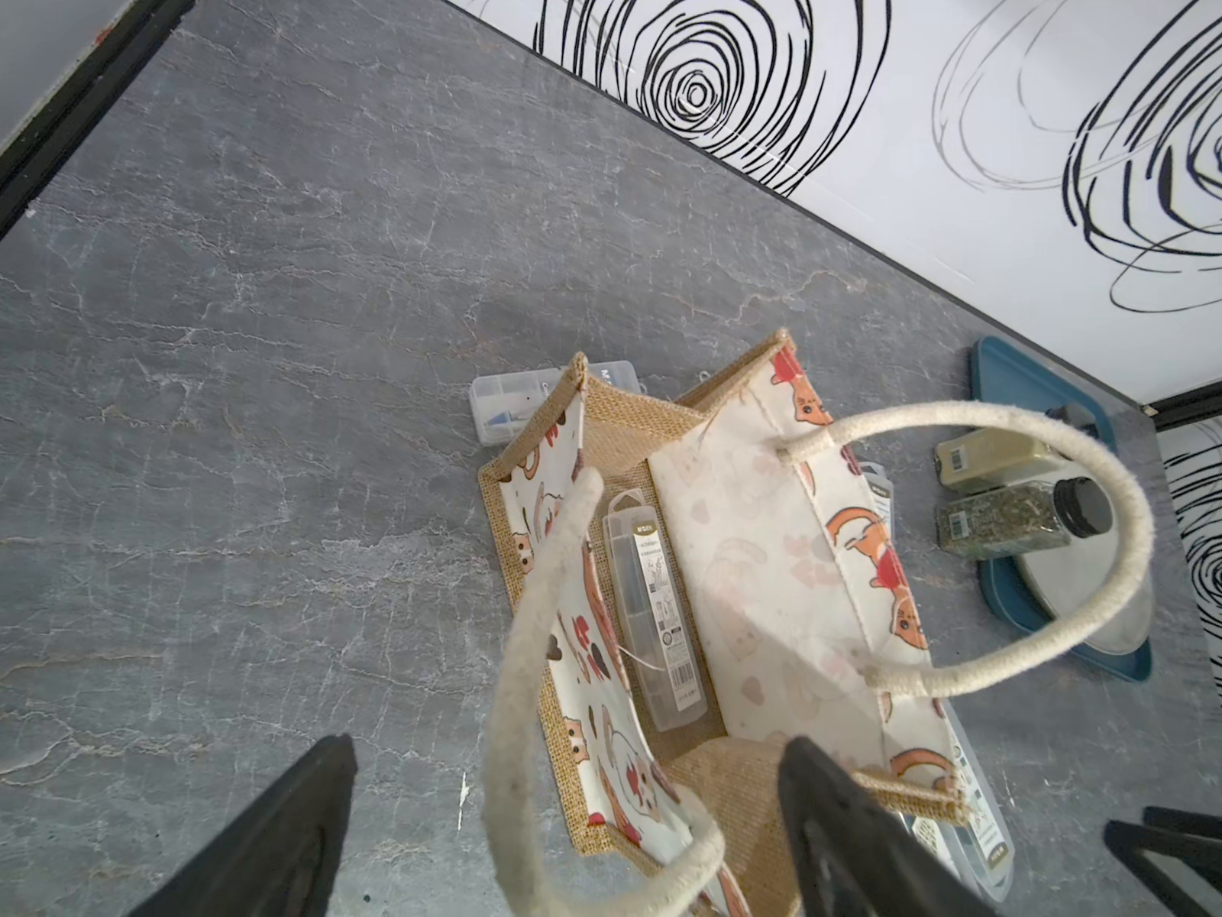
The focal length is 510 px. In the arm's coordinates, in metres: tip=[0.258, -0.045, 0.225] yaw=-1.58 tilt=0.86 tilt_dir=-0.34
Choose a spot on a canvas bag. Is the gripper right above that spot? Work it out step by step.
Canvas bag: at (787, 571)
Spot straight below the gripper: (544, 743)
Offset right in the picture ≈ 0.188 m
Offset up in the picture ≈ 0.059 m
Picture right, in the arm's axes = (cos(yaw), sin(yaw)) = (cos(-1.58), sin(-1.58)) = (-0.009, -1.000)
Picture up, in the arm's axes = (-sin(yaw), cos(yaw)) = (1.000, -0.009)
Move = offset right × picture right + offset up × picture up = 0.188 × (-0.009, -1.000) + 0.059 × (1.000, -0.009) = (0.057, -0.189) m
Goal = tip + move = (0.258, -0.045) + (0.057, -0.189) = (0.315, -0.234) m
Length of the move = √(0.057² + (-0.189)²) = 0.197 m
Lined up (within 0.02 m)? 0.197 ≥ 0.02, so no
